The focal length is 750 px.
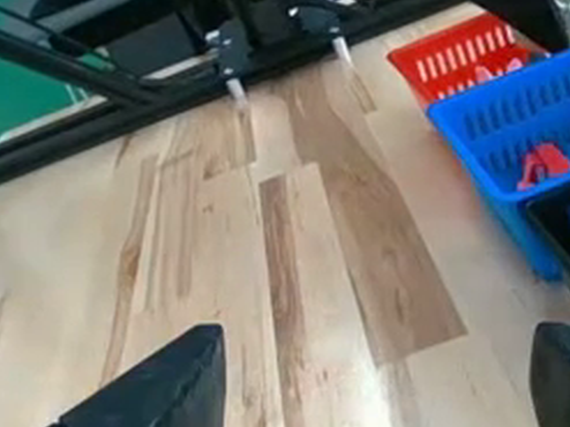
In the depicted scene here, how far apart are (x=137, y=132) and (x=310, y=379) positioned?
0.456m

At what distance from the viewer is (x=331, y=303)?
1.265 feet

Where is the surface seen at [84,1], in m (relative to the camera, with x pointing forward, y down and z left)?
(1.176, -0.330, 0.311)

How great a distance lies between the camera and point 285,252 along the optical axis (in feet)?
1.462

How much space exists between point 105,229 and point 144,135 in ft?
0.574

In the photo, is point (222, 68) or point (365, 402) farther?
point (222, 68)

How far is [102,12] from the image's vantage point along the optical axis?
114.3 centimetres

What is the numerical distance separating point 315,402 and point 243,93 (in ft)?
1.454

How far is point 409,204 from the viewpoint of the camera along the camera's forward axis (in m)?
0.438

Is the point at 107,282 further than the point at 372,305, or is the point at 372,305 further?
the point at 107,282

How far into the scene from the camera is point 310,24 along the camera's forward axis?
736 millimetres

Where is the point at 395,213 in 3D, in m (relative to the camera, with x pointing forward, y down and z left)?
(0.437, 0.000, -0.066)

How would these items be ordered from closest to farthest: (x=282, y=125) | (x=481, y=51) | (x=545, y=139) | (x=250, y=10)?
1. (x=545, y=139)
2. (x=481, y=51)
3. (x=282, y=125)
4. (x=250, y=10)

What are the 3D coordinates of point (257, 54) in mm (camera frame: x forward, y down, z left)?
(741, -157, 26)

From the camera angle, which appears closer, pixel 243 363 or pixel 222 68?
pixel 243 363

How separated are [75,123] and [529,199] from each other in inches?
23.75

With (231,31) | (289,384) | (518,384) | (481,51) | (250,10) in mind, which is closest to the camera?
(518,384)

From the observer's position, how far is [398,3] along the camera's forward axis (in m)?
0.745

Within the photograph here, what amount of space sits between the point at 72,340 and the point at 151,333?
59 mm

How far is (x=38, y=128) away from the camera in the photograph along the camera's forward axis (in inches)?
32.83

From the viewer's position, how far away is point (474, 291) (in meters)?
0.349

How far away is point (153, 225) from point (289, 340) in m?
0.208

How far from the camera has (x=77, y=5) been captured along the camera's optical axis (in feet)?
3.832
